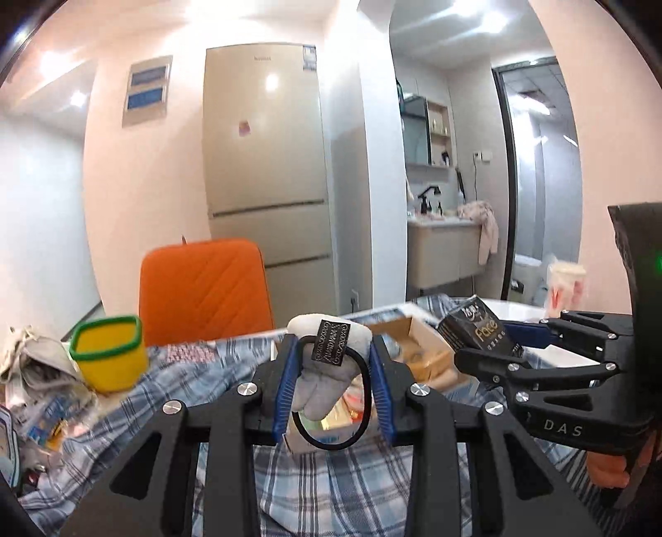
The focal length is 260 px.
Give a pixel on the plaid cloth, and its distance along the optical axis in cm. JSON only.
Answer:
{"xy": [331, 488], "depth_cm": 17.1}

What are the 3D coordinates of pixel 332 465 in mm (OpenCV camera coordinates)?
(3, 187, 200)

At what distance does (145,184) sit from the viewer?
1.14m

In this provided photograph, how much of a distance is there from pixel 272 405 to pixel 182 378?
29.2 centimetres

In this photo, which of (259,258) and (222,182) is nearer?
(259,258)

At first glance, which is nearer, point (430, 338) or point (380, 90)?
point (430, 338)

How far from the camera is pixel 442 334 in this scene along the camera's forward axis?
0.542 feet

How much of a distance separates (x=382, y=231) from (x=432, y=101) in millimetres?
1392

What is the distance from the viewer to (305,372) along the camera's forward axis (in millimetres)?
116

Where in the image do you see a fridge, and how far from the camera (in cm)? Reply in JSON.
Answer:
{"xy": [265, 165], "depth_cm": 93.6}

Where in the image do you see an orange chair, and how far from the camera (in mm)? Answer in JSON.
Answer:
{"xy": [203, 285], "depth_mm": 522}

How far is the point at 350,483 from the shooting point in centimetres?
17.8

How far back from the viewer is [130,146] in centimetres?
102.3

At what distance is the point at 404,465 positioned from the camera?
0.625ft

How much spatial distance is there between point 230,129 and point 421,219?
1.18 metres

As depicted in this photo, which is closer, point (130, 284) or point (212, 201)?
point (212, 201)

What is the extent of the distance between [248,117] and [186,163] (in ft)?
2.00

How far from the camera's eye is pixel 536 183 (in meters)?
2.27

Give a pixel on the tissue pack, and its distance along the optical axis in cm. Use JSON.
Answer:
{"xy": [476, 331], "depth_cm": 14.9}

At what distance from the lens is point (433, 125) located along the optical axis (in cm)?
168.7

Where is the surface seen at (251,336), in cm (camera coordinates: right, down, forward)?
(-14.5, 11.3, 45.1)

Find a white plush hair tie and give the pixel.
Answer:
(327, 372)
